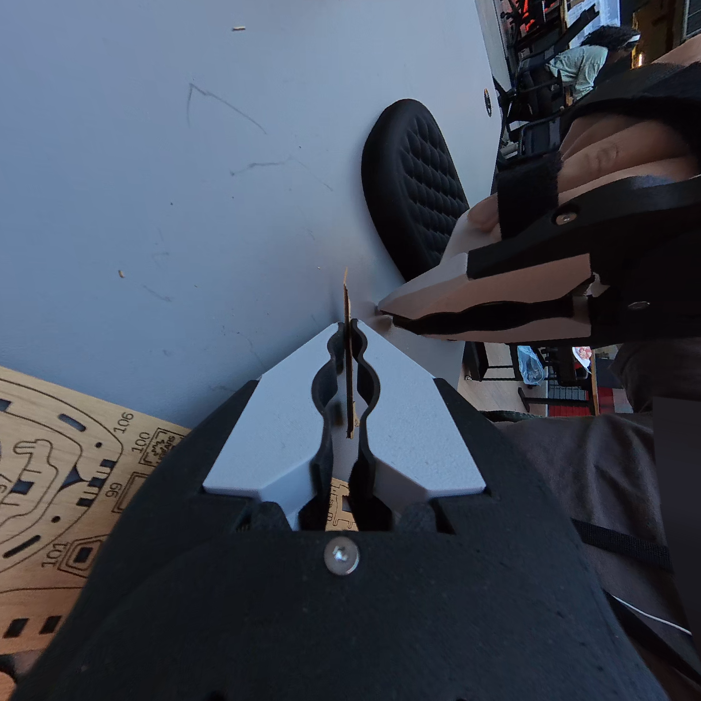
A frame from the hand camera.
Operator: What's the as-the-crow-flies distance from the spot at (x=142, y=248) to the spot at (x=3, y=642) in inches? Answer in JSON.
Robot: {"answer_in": 3.9}
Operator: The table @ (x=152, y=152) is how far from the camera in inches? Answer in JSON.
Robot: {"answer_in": 3.7}
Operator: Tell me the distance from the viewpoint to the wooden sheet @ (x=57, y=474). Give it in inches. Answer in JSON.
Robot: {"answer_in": 2.8}
